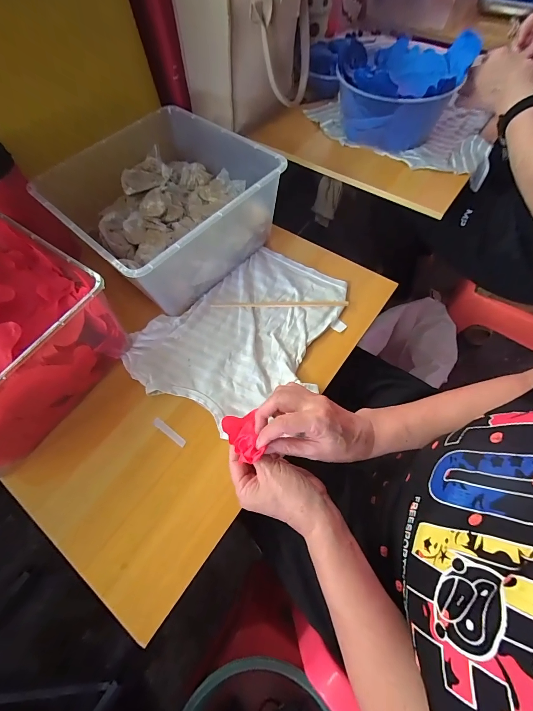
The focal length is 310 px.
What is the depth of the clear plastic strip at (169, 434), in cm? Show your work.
Edges: (154, 419), (185, 446)
Actual span ~ 5.7 cm
Span in the image = sqrt((185 - 154)**2 + (446 - 419)**2) = 41 px
Depth = focal length * actual span / span in the image = 310 * 5.7 / 41 = 43.1 cm
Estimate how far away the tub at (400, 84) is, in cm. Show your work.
Edges: (338, 53), (480, 53)
Actual span ~ 27.4 cm
Span in the image = 480 - 338 = 142 px
Depth = focal length * actual span / span in the image = 310 * 27.4 / 142 = 59.8 cm
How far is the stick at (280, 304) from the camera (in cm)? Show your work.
Edges: (213, 304), (348, 304)
Actual span ~ 22.3 cm
Span in the image = 348 - 213 = 135 px
Depth = focal length * actual span / span in the image = 310 * 22.3 / 135 = 51.2 cm
